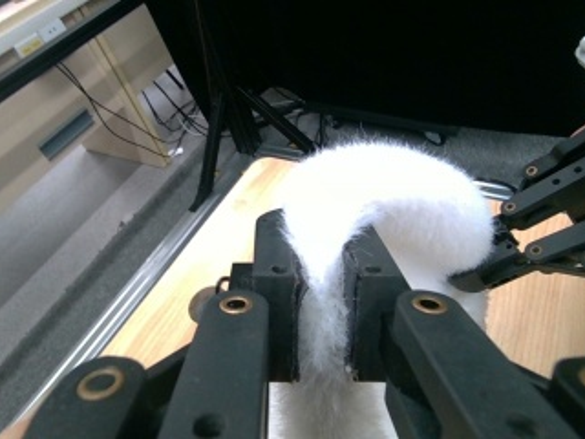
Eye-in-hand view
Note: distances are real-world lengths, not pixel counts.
How long would a straight line from pixel (229, 163) to pixel (540, 125) be? Roughly is fine. Tell me briefly.
Answer: ~1.1 m
Say the depth of pixel (392, 35). Roughly is fine. Tell me briefly.
Answer: The depth is 1.2 m.
How far is pixel (59, 189) from me, looking through this camera? Roughly is fine. Tell me briefly.
Answer: The camera is 1.7 m from pixel (59, 189).
